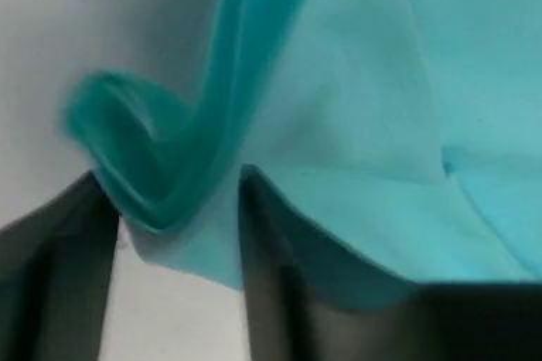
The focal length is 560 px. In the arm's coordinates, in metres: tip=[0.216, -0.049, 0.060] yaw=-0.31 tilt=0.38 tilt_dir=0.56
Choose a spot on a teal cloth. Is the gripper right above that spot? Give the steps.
Teal cloth: pixel (433, 48)
Spot straight below the gripper: (173, 158)
Error right in the picture ≈ 0.096 m
Error up in the picture ≈ 0.011 m
Picture right, in the arm's axes = (cos(yaw), sin(yaw)) = (cos(-0.31), sin(-0.31)) = (0.952, -0.305)
Picture up, in the arm's axes = (-sin(yaw), cos(yaw)) = (0.305, 0.952)
Move = error right × picture right + error up × picture up = 0.096 × (0.952, -0.305) + 0.011 × (0.305, 0.952) = (0.095, -0.019) m
Goal = tip + move = (0.216, -0.049) + (0.095, -0.019) = (0.311, -0.068) m
Distance to move = √(0.095² + (-0.019)²) = 0.097 m
Lined up (within 0.02 m)? 0.097 ≥ 0.02, so no
